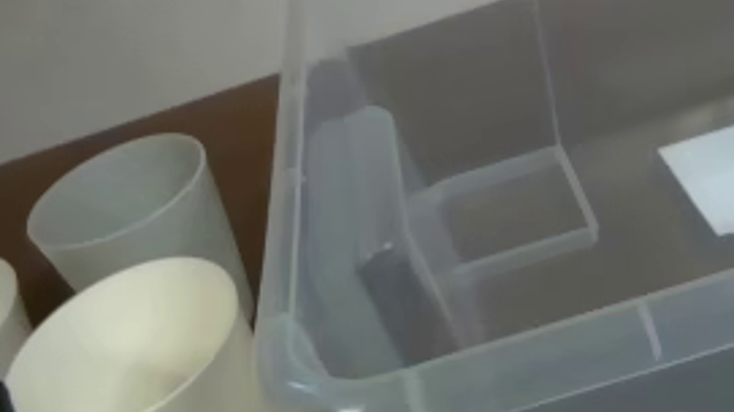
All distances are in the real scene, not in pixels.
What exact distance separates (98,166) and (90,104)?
0.822 feet

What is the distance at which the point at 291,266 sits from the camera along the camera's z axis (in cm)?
19.4

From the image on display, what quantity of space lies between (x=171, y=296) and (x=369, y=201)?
87 mm

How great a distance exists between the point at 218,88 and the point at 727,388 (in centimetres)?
51.8

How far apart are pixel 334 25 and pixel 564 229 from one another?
0.436 ft

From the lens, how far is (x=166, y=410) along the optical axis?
0.886 ft

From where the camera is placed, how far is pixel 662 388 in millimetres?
165

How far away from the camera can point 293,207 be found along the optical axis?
0.693ft

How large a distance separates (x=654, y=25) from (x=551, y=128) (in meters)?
0.07

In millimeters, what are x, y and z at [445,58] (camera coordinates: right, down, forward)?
(36, -67, 391)

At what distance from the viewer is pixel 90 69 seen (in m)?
0.63

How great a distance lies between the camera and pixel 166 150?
0.41m

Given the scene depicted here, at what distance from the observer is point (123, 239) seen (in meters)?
0.36

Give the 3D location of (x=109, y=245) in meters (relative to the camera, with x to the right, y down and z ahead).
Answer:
(-0.100, 0.014, 0.360)

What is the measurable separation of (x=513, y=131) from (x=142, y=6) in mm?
309

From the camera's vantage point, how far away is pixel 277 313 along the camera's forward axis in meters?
0.18

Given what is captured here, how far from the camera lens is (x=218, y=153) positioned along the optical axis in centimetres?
55.6

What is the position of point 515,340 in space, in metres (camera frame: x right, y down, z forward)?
(0.026, 0.023, 0.153)
